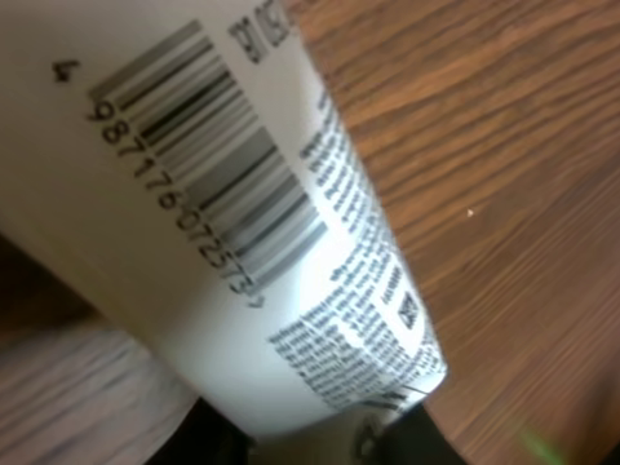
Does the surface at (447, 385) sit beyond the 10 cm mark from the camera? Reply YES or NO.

YES

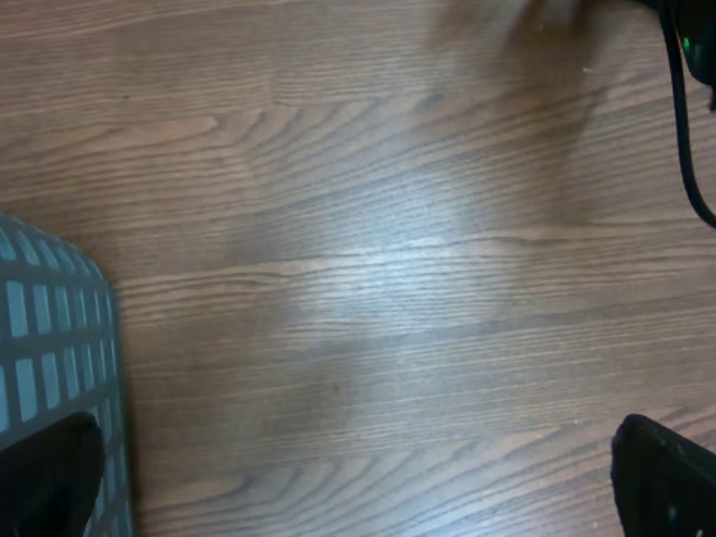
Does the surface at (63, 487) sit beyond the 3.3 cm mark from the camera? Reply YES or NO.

YES

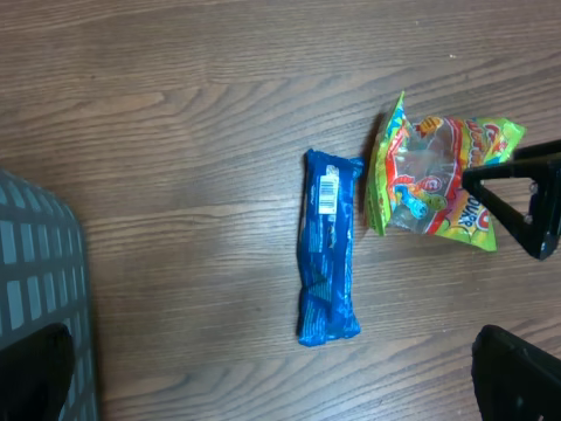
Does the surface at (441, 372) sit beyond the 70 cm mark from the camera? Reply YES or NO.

NO

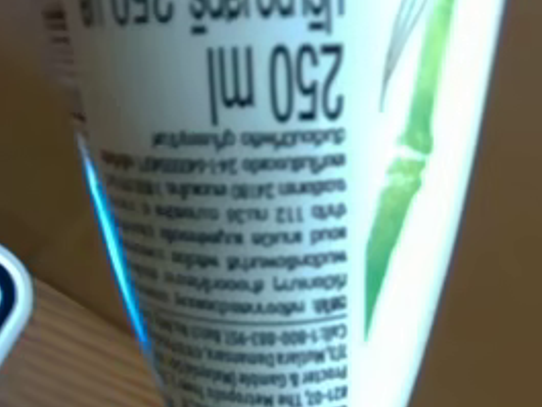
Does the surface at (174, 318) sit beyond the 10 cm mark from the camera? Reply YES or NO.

NO

